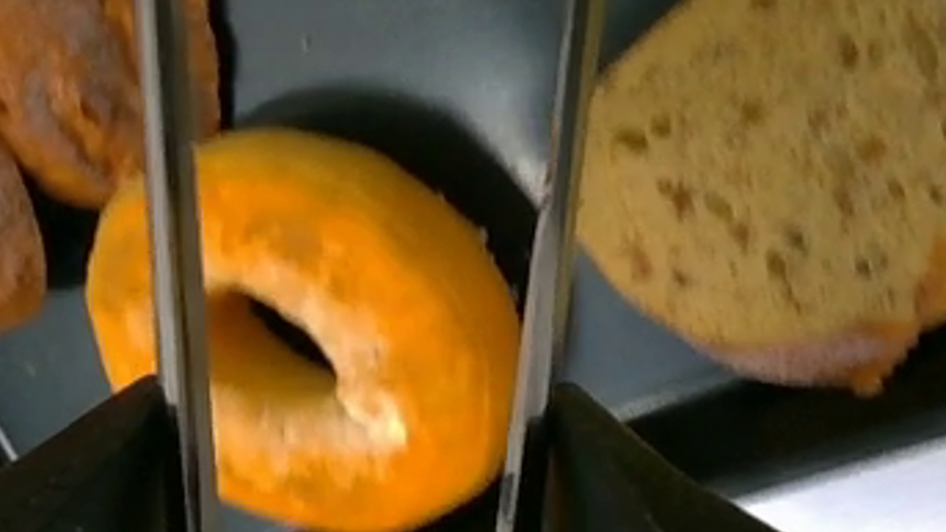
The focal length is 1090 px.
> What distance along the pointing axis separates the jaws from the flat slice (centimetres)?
5.3 centimetres
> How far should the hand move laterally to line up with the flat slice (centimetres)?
Right by 8.8 centimetres
